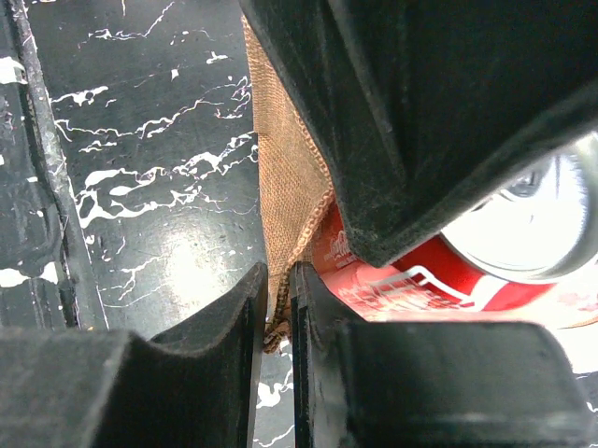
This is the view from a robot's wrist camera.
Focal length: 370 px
(1) I want the one farther from the camera, the point at (521, 200) or the point at (192, 138).
Solution: the point at (192, 138)
(2) the depth at the point at (44, 47)?
Solution: 0.279 m
(3) What's nearer the camera in this picture, the point at (539, 269) or the point at (1, 319)?
Solution: the point at (539, 269)
(4) I want to know how far the point at (142, 189) is from the camera.
Solution: 0.277 m
